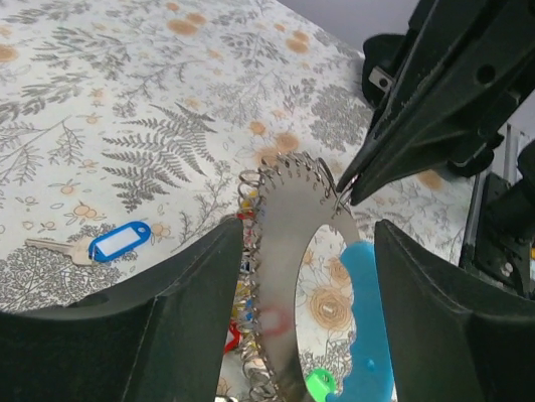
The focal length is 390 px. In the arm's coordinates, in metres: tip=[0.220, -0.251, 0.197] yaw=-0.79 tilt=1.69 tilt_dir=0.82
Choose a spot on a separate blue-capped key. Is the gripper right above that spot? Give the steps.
Separate blue-capped key: at (120, 240)
Spot straight below the gripper: (287, 257)
Error right in the picture: about -0.090 m
Error up in the picture: about 0.095 m
Picture right, in the arm's axes = (cos(yaw), sin(yaw)) = (cos(-0.79), sin(-0.79)) = (0.704, -0.710)
Picture up, in the arm's axes = (-sin(yaw), cos(yaw)) = (0.710, 0.704)
Move = error right * picture right + error up * picture up = -0.090 * (0.704, -0.710) + 0.095 * (0.710, 0.704) = (0.004, 0.131) m
Target = tip + move = (0.220, -0.251) + (0.004, 0.131) = (0.224, -0.120) m
Length of the move = sqrt(0.004^2 + 0.131^2) = 0.131 m
Lined up (within 0.02 m)? 0.131 >= 0.02, so no
